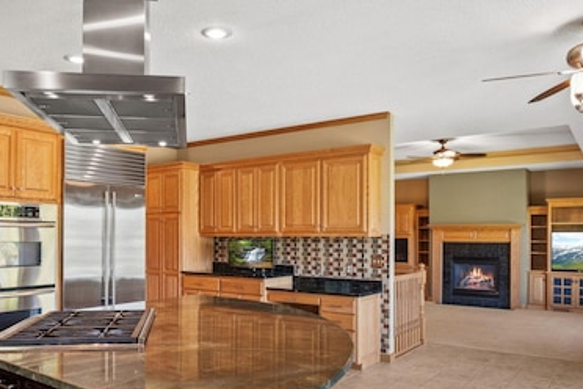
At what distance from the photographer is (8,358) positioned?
166cm

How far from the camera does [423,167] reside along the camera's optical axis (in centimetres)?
1006

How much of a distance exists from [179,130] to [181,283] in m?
3.99

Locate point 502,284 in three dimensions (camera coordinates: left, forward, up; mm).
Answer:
(-4034, 9925, -1785)

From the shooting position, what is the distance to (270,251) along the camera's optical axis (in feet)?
20.7

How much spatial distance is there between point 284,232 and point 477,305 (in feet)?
19.9

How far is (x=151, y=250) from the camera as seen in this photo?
6.45m

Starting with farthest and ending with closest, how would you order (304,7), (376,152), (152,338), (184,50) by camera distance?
(376,152) > (184,50) > (304,7) > (152,338)

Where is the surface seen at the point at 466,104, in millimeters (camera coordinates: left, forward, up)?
(-1703, 5196, 875)

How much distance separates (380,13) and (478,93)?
2.10 meters

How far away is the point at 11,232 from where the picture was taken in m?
3.71

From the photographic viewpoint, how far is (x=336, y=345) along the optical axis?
205 centimetres

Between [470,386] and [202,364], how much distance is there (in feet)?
12.1

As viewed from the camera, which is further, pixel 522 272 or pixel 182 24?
pixel 522 272

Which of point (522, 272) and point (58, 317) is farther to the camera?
point (522, 272)

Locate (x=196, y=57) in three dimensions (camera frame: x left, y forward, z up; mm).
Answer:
(714, 3641, 1003)

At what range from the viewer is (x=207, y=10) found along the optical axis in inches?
114

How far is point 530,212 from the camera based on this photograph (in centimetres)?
1020

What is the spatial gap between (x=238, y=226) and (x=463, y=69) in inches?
122

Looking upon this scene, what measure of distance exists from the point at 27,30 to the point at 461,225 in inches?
359

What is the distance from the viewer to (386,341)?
5441 mm

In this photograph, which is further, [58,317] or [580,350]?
[580,350]

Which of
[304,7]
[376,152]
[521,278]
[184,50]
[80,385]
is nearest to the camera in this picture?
[80,385]
